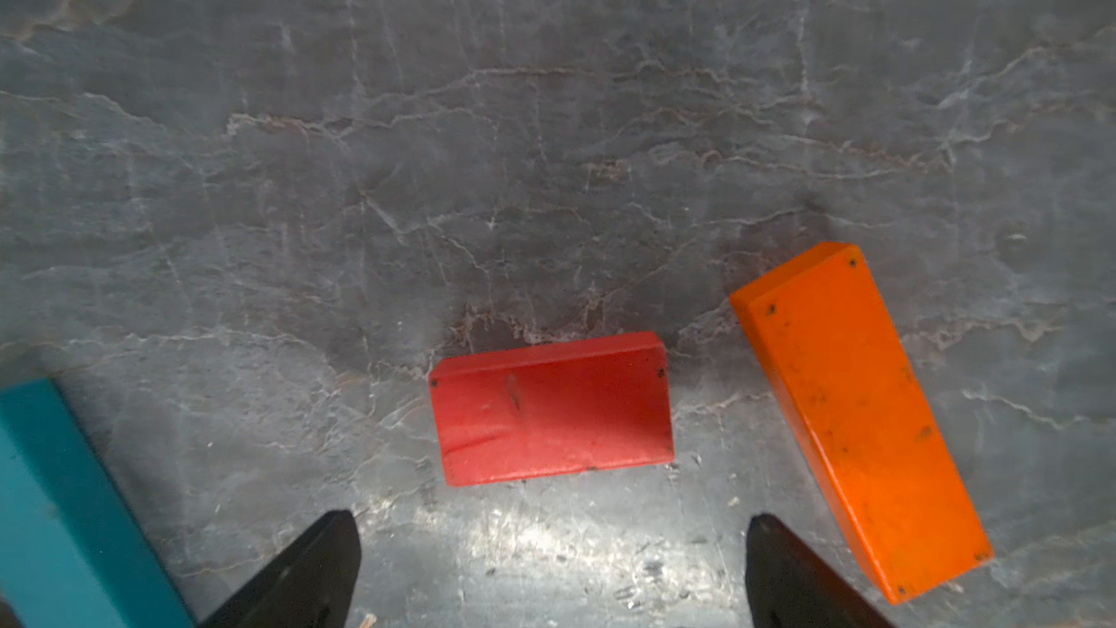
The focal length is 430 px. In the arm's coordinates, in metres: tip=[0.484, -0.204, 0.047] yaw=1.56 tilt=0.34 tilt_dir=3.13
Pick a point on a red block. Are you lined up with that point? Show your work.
Red block: at (550, 408)
Spot straight below the gripper: (545, 488)
Offset right in the image ≈ 0.001 m
Offset up in the image ≈ 0.021 m
Image right, in the arm's axes = (cos(yaw), sin(yaw)) = (cos(1.56), sin(1.56)) = (0.011, 1.000)
Image up, in the arm's axes = (-sin(yaw), cos(yaw)) = (-1.000, 0.011)
Move = offset right * image right + offset up * image up = 0.001 * (0.011, 1.000) + 0.021 * (-1.000, 0.011) = (-0.021, 0.001) m
New position = tip + move = (0.484, -0.204) + (-0.021, 0.001) = (0.463, -0.203) m
Length of the move = sqrt((-0.021)^2 + 0.001^2) = 0.021 m
Lined up (within 0.02 m)? 0.021 >= 0.02, so no
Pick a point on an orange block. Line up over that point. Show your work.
Orange block: at (858, 422)
Spot straight below the gripper: (545, 488)
Offset right in the image ≈ 0.079 m
Offset up in the image ≈ 0.017 m
Image right, in the arm's axes = (cos(yaw), sin(yaw)) = (cos(1.56), sin(1.56)) = (0.011, 1.000)
Image up, in the arm's axes = (-sin(yaw), cos(yaw)) = (-1.000, 0.011)
Move = offset right * image right + offset up * image up = 0.079 * (0.011, 1.000) + 0.017 * (-1.000, 0.011) = (-0.016, 0.079) m
New position = tip + move = (0.484, -0.204) + (-0.016, 0.079) = (0.468, -0.125) m
Length of the move = sqrt((-0.016)^2 + 0.079^2) = 0.081 m
Lined up already (within 0.02 m)? 0.081 >= 0.02, so no
